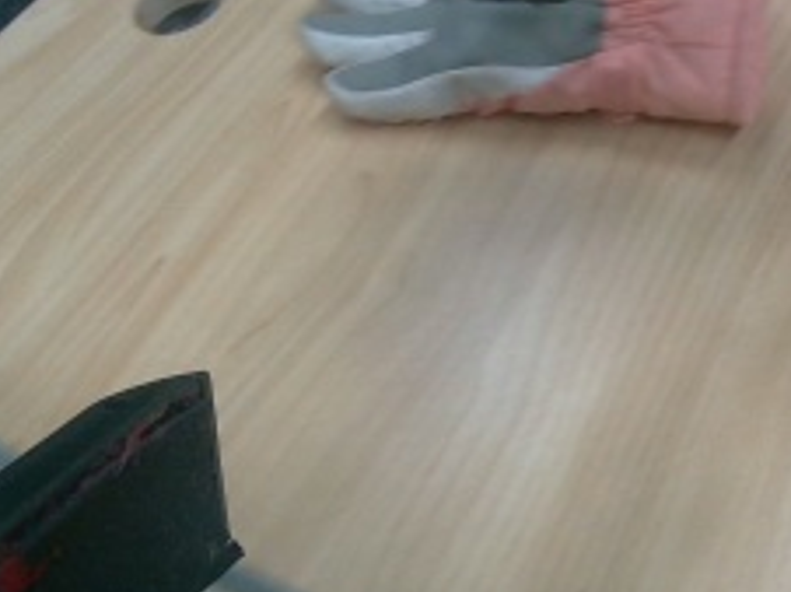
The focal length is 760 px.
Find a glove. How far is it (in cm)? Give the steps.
Location: (642, 47)
Opposite edges: (306, 43), (761, 43)
Size in the image = 761 - 306 = 455 px
Actual size ≈ 19.8 cm
Depth = focal length * actual size / size in the image = 760 * 19.8 / 455 = 33.1 cm
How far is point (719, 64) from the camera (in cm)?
29.1
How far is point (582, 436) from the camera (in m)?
0.266
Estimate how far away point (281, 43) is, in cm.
38.2
